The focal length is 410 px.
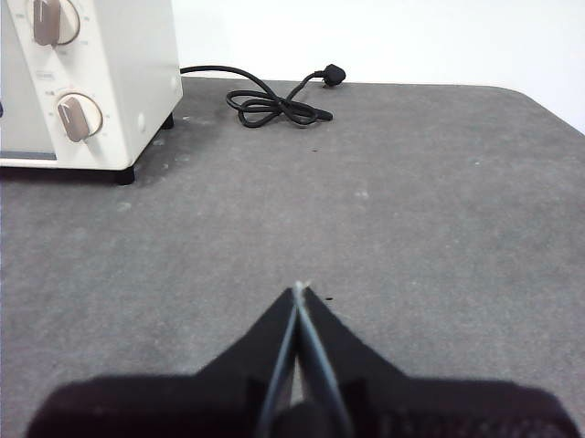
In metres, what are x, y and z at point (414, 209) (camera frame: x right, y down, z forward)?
(0.108, -0.008, 0.390)

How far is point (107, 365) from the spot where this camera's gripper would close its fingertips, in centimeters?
16.5

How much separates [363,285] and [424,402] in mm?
253

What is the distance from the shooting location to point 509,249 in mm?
343

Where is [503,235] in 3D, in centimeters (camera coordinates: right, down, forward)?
(17.6, 1.6, 35.8)

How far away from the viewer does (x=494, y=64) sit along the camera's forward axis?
0.700 meters

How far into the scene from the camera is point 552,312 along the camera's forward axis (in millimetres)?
287

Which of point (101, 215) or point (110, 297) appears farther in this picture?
point (101, 215)

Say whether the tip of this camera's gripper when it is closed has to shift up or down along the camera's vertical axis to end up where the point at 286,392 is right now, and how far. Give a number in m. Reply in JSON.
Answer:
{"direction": "down", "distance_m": 0.018}

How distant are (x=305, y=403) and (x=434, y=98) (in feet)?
2.116

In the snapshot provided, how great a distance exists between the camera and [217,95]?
638mm

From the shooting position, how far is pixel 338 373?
0.079 metres

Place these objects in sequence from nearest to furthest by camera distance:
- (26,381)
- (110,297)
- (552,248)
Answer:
(26,381)
(110,297)
(552,248)

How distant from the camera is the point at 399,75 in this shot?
0.715 meters

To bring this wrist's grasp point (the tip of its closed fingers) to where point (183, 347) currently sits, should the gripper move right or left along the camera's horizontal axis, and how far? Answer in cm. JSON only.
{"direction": "left", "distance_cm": 7.1}

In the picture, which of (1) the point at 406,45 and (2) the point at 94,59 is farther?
(1) the point at 406,45

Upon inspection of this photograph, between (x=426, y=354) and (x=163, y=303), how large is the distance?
17.5 centimetres

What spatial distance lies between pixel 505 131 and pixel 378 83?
245 mm

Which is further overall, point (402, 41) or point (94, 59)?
point (402, 41)

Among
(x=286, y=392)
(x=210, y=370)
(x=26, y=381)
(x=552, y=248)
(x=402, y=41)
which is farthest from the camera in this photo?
(x=402, y=41)

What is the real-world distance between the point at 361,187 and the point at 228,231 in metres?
0.149

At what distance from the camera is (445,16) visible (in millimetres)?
661

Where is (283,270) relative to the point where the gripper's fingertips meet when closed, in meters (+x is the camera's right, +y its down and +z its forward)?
(-0.012, 0.015, 0.179)

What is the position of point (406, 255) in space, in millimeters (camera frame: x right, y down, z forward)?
(86, 31, 332)

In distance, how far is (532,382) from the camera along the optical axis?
9.49 inches

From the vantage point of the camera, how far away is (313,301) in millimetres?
115

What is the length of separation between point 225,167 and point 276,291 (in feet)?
0.647
